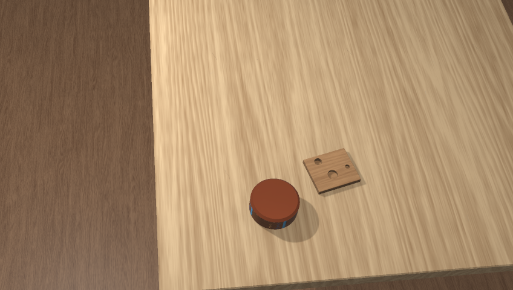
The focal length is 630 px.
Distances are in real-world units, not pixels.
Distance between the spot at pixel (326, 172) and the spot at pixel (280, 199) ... 11.8 cm
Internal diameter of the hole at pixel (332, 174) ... 1.9 cm
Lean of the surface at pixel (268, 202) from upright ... 90°
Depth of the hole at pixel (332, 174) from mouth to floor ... 0.6 cm
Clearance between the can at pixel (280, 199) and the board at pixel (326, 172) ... 4.5 cm
